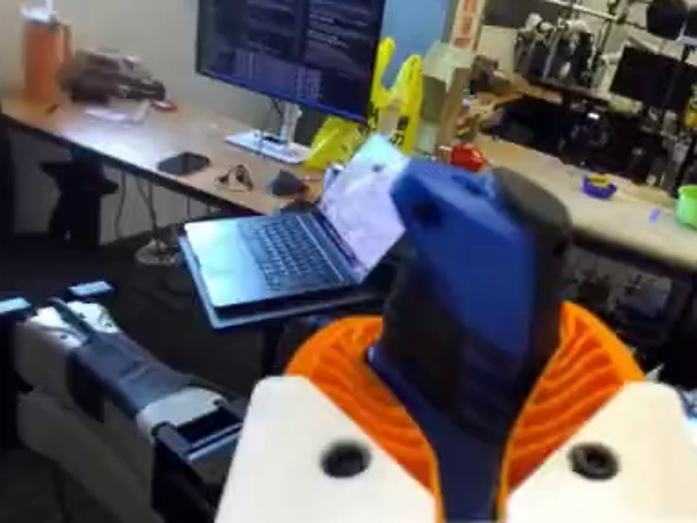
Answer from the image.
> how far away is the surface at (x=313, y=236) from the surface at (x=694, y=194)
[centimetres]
169.5
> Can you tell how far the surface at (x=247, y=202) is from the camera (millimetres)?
1688
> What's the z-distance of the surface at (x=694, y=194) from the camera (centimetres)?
229.0
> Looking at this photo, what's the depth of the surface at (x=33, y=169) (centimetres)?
214.8
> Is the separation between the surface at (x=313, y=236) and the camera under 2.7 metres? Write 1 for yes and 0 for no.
1
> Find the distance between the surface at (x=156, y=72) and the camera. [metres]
2.756
